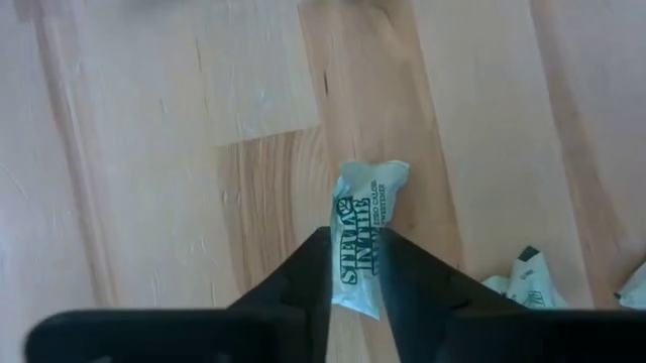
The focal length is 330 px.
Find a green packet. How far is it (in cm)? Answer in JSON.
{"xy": [368, 185], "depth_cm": 11.2}
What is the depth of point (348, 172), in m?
0.116
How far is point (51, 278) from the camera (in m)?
0.126
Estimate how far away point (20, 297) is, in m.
0.126
